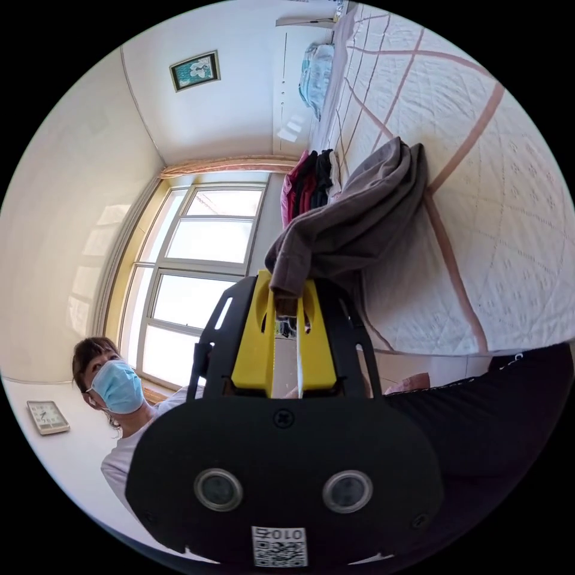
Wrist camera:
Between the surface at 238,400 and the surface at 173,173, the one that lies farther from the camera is the surface at 173,173.
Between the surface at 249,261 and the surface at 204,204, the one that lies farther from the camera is the surface at 204,204.
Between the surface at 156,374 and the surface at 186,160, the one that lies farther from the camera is the surface at 186,160.
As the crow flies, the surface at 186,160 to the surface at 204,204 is 0.79 m.
